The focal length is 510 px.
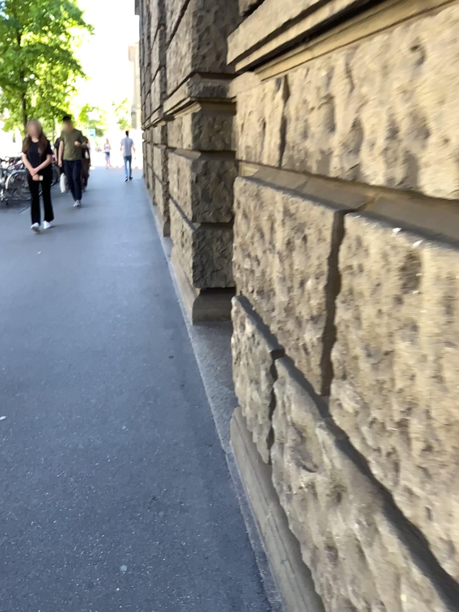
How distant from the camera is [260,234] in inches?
68.0

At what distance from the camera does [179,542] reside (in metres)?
1.85

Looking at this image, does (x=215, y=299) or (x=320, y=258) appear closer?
(x=320, y=258)

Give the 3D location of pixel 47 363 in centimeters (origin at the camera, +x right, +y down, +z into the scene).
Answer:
(-119, 39, 333)

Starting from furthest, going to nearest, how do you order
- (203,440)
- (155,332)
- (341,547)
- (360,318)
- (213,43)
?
(155,332) → (213,43) → (203,440) → (341,547) → (360,318)

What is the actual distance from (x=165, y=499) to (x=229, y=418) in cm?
60

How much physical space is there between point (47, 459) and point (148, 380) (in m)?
0.90

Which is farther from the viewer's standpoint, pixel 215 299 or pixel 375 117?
pixel 215 299

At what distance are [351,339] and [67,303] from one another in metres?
3.93

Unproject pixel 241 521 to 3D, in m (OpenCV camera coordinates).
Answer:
(0.04, 0.83, 1.96)

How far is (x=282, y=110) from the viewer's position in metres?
1.42

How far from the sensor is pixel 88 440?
2480mm

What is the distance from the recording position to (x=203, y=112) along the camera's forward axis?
374 cm

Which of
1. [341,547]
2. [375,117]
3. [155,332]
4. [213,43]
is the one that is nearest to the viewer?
[375,117]

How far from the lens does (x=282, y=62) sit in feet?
4.90

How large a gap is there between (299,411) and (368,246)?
616mm

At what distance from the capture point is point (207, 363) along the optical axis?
3.34 m

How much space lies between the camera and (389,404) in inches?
34.2

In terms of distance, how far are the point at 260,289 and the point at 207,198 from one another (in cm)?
221

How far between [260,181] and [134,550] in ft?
4.51

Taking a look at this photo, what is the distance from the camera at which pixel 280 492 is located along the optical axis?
163 cm

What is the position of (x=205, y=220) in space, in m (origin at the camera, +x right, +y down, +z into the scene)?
(-0.19, -0.64, 3.87)

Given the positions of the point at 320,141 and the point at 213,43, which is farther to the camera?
the point at 213,43
